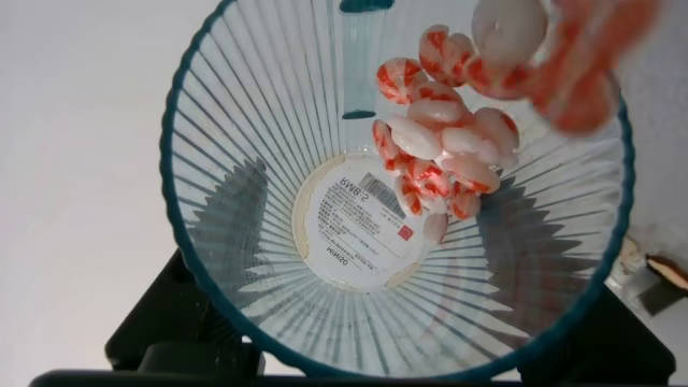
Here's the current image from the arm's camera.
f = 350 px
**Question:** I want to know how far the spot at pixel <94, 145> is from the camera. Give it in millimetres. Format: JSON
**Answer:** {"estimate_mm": 369}

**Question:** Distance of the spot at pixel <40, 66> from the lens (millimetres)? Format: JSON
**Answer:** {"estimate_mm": 353}

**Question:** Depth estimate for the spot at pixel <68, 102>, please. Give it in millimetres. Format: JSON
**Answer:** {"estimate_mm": 359}

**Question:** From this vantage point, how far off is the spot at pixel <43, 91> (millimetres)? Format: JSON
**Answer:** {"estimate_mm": 359}

